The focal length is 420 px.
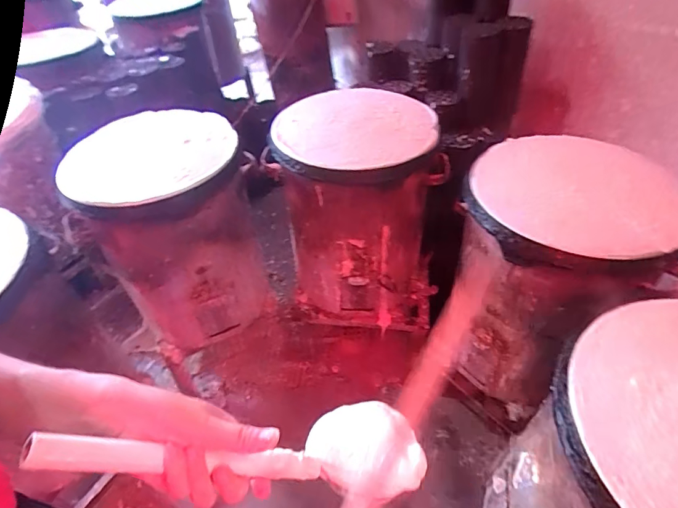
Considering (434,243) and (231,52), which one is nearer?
(434,243)

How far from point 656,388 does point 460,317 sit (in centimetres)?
44.5

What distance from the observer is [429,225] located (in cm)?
121.7

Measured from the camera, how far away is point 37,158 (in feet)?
3.496

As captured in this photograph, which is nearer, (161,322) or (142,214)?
(142,214)

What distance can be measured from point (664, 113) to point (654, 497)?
1.134 meters

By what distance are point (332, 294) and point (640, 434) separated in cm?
75.8

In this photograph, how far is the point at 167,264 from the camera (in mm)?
929

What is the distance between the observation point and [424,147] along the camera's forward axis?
86.9cm

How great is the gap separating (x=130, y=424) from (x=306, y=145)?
73.5cm

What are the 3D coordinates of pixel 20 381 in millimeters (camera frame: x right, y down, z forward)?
(-251, 101, 332)

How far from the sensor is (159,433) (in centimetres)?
31.3

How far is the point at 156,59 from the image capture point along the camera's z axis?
1.548 meters

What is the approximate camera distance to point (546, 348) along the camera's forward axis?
0.815m

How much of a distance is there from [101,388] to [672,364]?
0.628 meters

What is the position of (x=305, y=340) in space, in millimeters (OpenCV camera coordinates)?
(-116, 297, 1453)

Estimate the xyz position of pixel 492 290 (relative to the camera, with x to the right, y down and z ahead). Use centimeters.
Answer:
(30.0, 7.0, 82.2)

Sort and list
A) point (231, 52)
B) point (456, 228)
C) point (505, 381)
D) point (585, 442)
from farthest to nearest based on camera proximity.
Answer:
point (231, 52) > point (456, 228) > point (505, 381) > point (585, 442)

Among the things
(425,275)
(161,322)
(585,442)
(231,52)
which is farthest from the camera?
(231,52)

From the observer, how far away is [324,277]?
1.099m

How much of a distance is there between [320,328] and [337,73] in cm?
156.1

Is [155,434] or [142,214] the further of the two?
[142,214]

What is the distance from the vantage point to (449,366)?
1060mm
